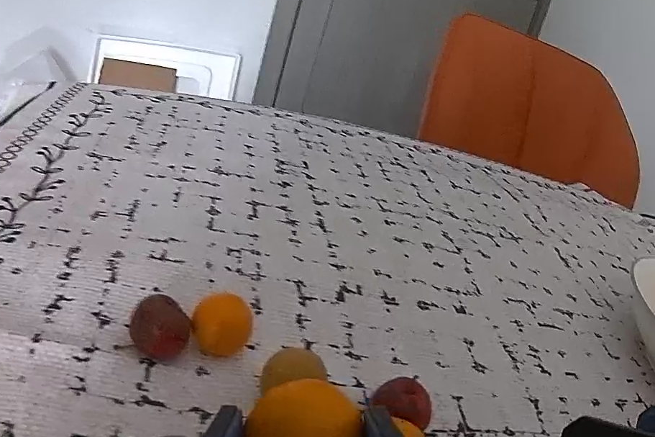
To pan the camera from the yellow-green fruit at (289, 364) toward the dark red fruit at (157, 325), which way should it not turn, left or right? Answer: right
From the camera's view, which side of the large orange at (305, 429) should I push, right or left, to slide it away from the dark red fruit at (157, 325)? Answer: left
Turning the image 90 degrees counterclockwise, in which half would the small orange fruit at (221, 319) land, top or bottom? Answer: bottom
